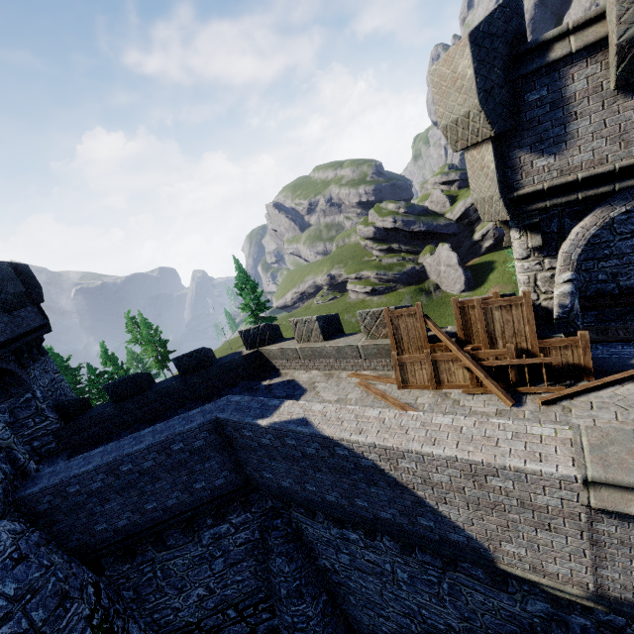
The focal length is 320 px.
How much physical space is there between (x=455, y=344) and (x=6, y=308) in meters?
15.4

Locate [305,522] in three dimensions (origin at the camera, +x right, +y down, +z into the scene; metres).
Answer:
(-0.37, 6.62, 10.21)

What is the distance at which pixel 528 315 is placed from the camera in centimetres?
739

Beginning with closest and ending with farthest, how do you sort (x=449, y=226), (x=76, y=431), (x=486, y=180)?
(x=486, y=180), (x=76, y=431), (x=449, y=226)

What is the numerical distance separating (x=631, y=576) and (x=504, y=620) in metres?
4.06

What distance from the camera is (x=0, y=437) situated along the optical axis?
926cm

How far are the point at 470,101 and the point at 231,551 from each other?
14.6 meters

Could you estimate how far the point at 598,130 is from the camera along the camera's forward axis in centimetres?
574

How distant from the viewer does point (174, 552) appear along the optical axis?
1064cm

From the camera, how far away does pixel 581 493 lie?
14.3ft

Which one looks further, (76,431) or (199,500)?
(76,431)

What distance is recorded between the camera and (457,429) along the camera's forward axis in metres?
5.74

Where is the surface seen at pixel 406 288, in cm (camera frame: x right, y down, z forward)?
(1652, -520, 5841)

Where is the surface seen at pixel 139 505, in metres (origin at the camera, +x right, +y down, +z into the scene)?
(-5.31, 5.63, 9.46)

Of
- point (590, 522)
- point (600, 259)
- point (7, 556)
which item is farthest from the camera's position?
point (600, 259)

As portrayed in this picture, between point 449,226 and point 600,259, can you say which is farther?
point 449,226

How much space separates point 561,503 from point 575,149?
244 inches

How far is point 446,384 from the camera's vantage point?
852 cm

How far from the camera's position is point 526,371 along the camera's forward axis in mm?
7441

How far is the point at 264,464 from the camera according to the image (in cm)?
891

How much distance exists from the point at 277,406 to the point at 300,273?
235 feet

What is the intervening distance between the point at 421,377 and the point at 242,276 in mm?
37241

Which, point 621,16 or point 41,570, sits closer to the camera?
point 621,16
